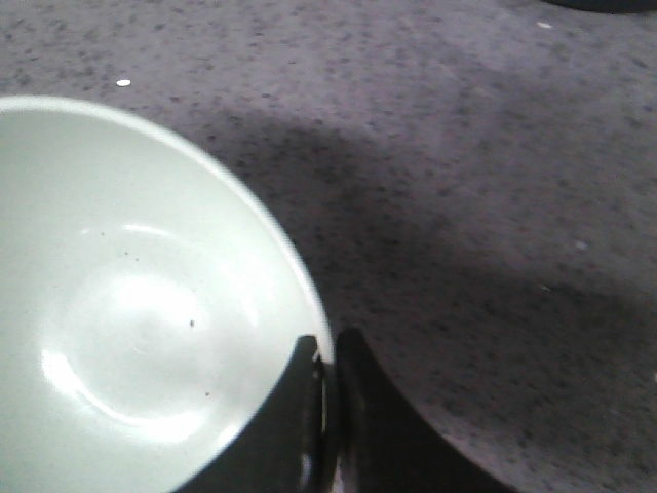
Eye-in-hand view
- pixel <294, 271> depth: 4.5in
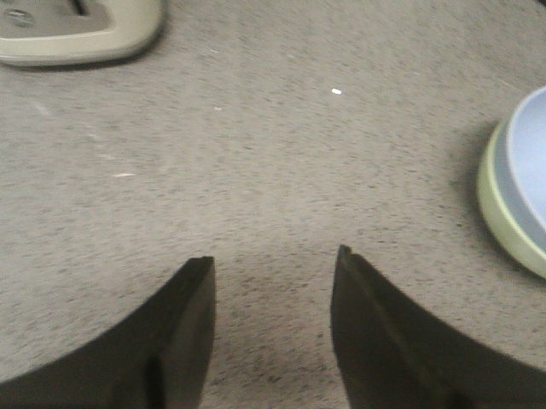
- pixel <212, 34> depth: 15.0in
